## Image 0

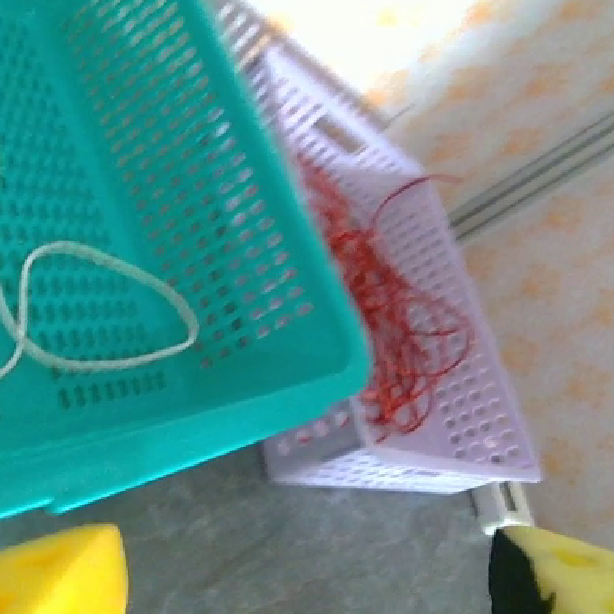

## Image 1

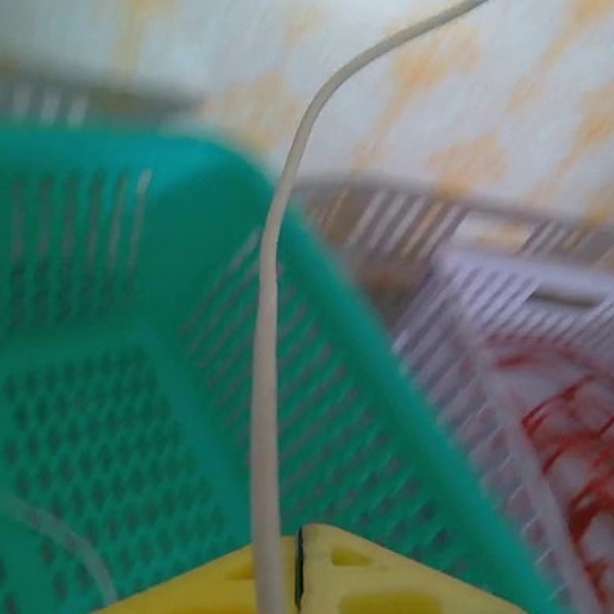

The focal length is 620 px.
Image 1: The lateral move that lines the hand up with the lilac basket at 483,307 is 11.1 centimetres to the right.
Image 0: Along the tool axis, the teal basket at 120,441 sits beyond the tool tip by 8.2 centimetres.
